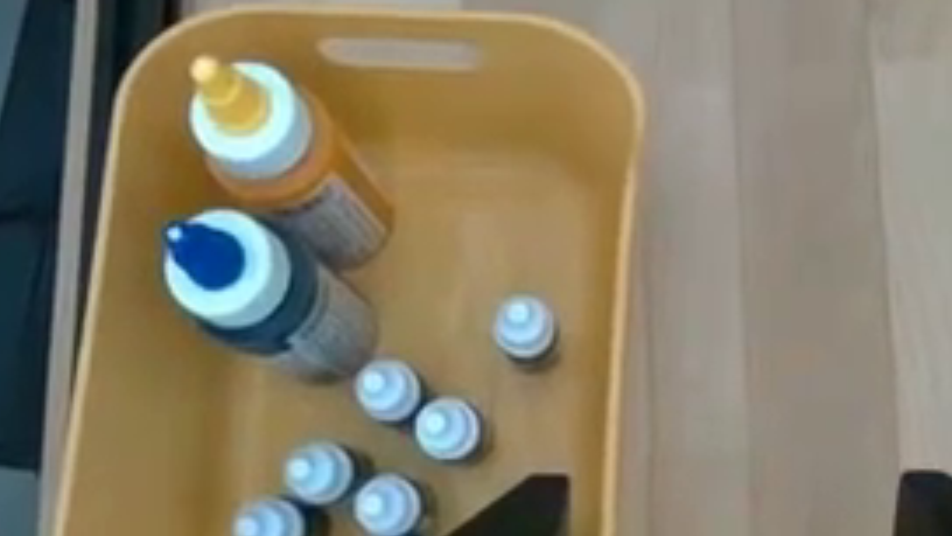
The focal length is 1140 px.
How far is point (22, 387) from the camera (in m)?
0.710
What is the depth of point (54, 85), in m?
0.760
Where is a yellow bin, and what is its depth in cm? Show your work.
Pixel: (488, 99)
Endpoints: (82, 365), (616, 401)
Span in the image = √((616 − 82)² + (401 − 365)²) = 535 px
True span ≈ 15.3 cm
Depth = focal length × true span / span in the image = 1140 × 15.3 / 535 = 32.6 cm
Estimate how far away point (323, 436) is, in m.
0.360
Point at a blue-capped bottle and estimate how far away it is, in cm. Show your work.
Pixel: (253, 285)
Endpoints: (240, 348), (293, 242)
Span in the image = √((293 − 240)² + (348 − 242)²) = 119 px
True span ≈ 3.1 cm
Depth = focal length × true span / span in the image = 1140 × 3.1 / 119 = 29.7 cm
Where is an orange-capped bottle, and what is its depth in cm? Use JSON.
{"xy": [267, 134], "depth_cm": 28.5}
